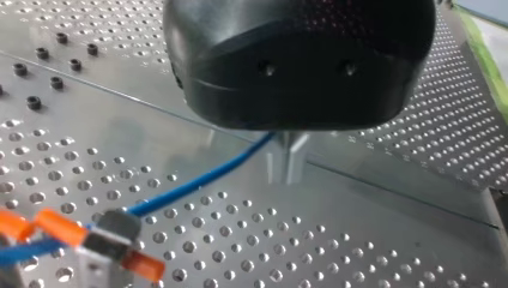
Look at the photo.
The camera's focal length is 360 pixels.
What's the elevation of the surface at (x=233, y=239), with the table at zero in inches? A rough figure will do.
0 inches.
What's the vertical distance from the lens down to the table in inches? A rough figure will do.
9 inches.
